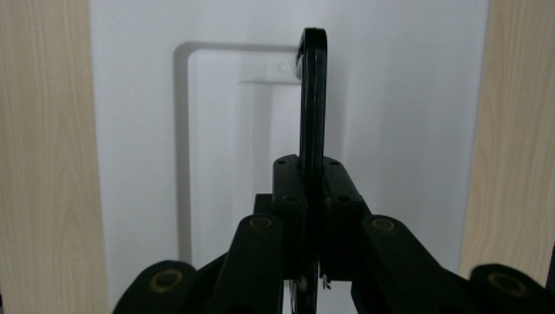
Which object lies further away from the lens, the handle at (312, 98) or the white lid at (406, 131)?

the white lid

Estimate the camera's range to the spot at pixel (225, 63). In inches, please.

10.2 inches

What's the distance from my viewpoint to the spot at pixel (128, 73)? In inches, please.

10.1 inches

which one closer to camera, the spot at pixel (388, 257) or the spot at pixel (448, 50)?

the spot at pixel (388, 257)

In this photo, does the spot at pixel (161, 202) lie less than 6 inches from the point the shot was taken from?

no

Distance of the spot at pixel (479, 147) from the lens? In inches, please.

11.9 inches

